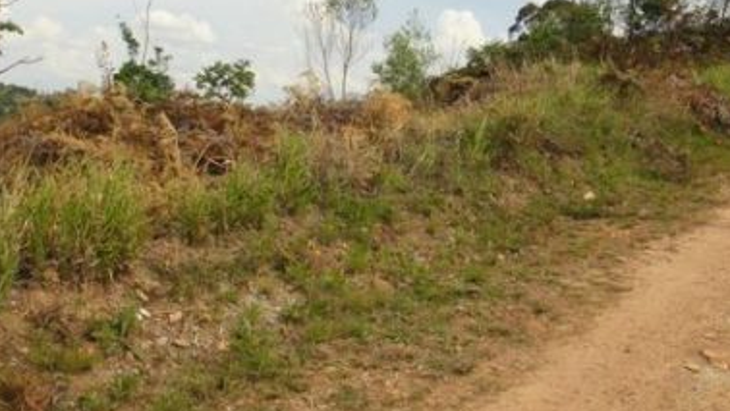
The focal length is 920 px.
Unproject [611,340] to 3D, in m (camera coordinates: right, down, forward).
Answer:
(1.43, 0.78, 5.43)

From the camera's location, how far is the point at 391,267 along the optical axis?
647 cm

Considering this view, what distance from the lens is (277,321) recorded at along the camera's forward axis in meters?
5.51

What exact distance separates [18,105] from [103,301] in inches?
131

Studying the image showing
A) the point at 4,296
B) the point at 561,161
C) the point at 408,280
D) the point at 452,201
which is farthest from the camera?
the point at 561,161

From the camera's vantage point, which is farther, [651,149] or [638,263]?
[651,149]

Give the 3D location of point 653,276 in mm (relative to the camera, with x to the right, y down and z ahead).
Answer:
(2040, 503, 6611)

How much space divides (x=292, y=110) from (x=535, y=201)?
250 centimetres

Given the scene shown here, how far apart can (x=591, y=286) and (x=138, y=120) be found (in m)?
3.70

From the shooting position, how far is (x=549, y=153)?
9.57 metres

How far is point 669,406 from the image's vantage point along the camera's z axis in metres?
4.56

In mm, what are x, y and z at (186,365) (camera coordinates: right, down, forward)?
(-939, 841, 4876)

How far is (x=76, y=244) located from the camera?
527 centimetres

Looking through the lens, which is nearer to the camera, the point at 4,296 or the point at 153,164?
the point at 4,296

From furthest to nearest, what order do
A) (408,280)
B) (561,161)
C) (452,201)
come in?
(561,161), (452,201), (408,280)

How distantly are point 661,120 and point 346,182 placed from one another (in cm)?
620

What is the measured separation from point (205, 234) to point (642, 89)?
8.29m

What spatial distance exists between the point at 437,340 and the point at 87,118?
3546 mm

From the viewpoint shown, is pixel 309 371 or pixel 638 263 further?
pixel 638 263

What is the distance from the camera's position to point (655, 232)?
7816 mm

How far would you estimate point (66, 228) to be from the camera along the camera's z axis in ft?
17.4

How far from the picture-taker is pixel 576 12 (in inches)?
795

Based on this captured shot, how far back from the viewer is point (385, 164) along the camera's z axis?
26.4 feet
